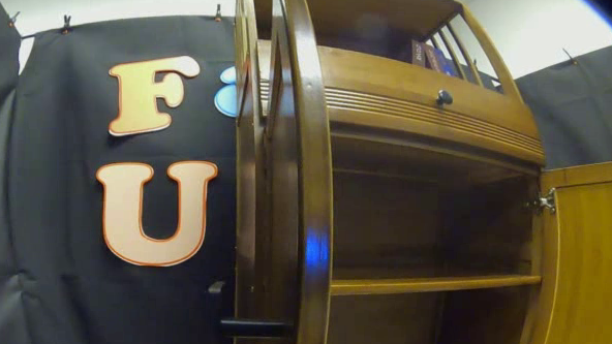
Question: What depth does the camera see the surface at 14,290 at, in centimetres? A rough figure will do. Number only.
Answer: 56

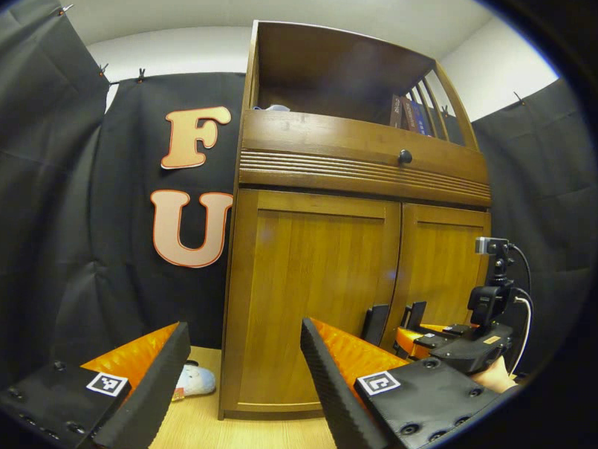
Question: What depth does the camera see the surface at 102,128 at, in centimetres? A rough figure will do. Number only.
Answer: 72

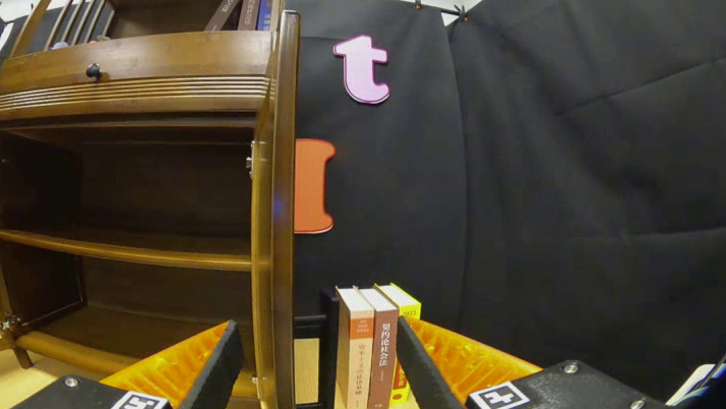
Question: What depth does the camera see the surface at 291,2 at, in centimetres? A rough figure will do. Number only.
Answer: 101

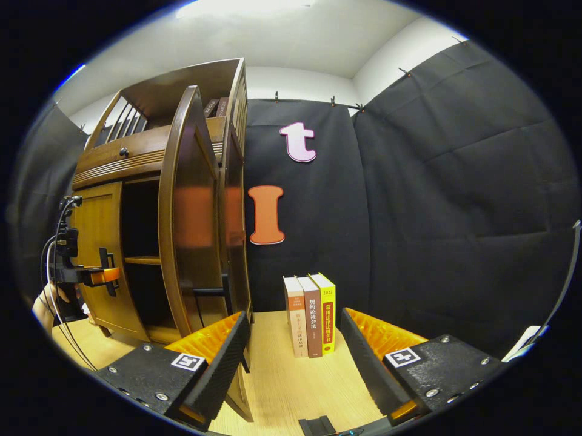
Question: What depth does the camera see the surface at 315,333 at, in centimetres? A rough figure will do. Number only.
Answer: 45

